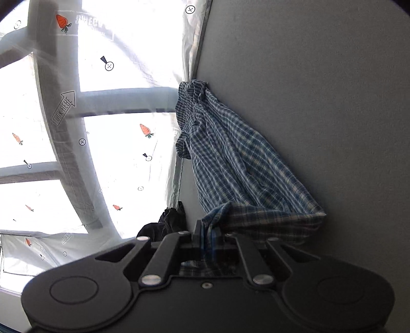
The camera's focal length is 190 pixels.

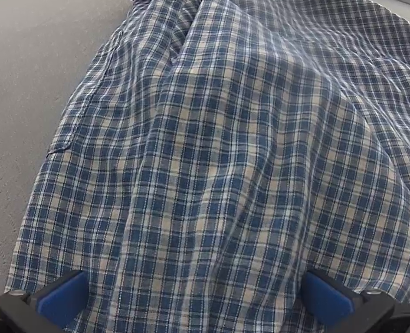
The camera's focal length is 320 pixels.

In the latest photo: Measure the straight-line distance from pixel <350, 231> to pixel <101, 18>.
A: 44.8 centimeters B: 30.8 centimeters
B
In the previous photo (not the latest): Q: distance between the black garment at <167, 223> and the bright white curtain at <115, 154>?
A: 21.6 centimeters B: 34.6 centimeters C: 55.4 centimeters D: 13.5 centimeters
B
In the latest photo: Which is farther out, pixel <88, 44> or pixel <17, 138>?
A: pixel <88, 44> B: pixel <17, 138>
A
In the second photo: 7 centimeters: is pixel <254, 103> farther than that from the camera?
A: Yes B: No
A
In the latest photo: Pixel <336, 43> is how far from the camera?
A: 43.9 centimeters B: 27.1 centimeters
B
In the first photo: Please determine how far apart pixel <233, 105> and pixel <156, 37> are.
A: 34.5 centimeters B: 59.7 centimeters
A
